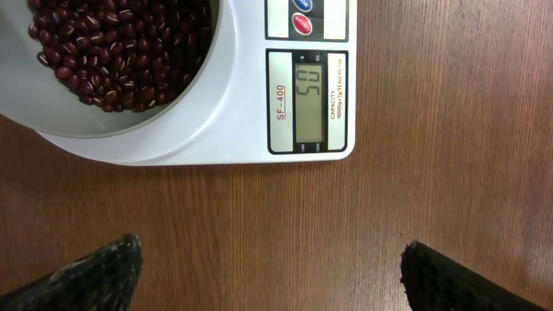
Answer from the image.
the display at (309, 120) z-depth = 0.19 m
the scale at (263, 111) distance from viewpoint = 0.18 m
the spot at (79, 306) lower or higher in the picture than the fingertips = lower
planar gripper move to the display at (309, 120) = 0.02 m right, then 0.01 m up
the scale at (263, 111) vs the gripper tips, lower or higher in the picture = higher
